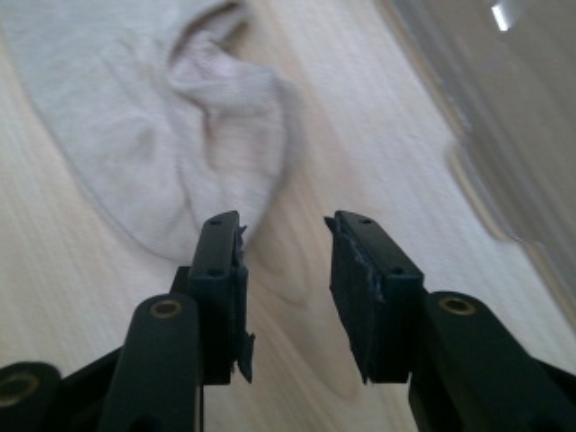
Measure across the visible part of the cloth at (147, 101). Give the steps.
Physical span ≈ 7.2 cm
Endpoints: (61, 150), (229, 56)
Apparent span = √((229 - 61)² + (150 - 56)²) = 193 px
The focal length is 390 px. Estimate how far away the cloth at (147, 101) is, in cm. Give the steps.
Distance from the camera = focal length · physical span / apparent span = 390 · 7.2 / 193 = 14.5 cm
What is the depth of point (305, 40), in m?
0.146
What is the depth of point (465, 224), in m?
0.139
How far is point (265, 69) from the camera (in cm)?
14.5
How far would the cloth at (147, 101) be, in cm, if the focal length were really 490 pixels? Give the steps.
Distance from the camera = focal length · physical span / apparent span = 490 · 7.2 / 193 = 18.3 cm
